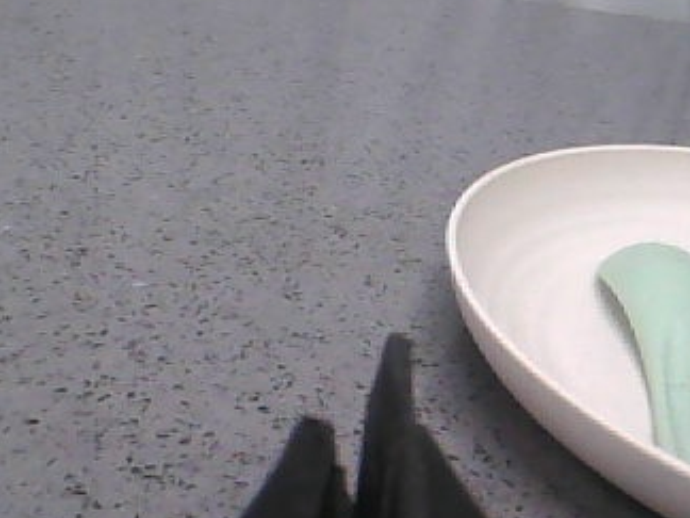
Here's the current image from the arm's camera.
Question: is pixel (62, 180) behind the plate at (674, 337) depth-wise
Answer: yes

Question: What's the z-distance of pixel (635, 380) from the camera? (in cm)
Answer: 29.4 cm

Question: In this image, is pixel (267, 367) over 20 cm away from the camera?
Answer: yes

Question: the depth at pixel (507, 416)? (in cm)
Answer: 27.0 cm

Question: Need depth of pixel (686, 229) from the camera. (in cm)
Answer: 37.5 cm

